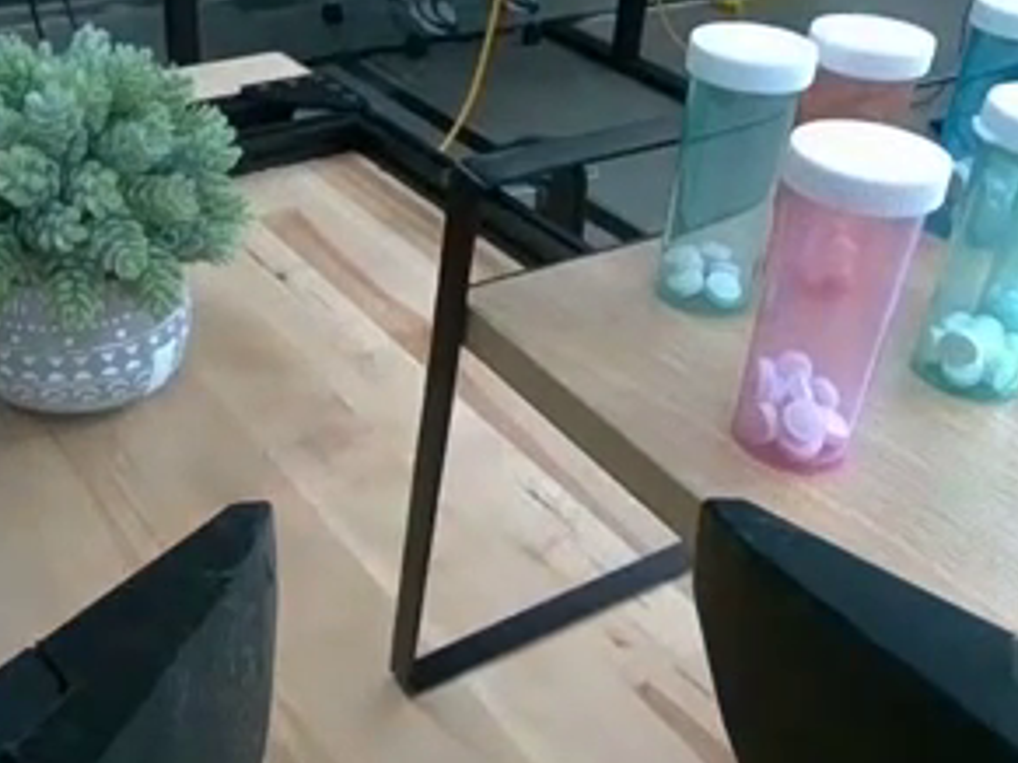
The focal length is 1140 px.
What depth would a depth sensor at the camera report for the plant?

39 centimeters

